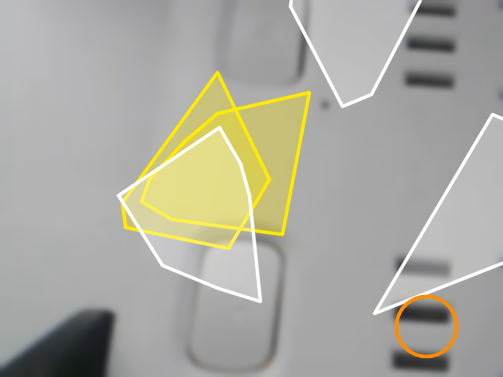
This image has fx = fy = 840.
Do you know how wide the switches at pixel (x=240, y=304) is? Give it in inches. 0.4 in
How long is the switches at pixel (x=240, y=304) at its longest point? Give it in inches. 0.7 in
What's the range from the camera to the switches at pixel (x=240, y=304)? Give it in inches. 4.2 in
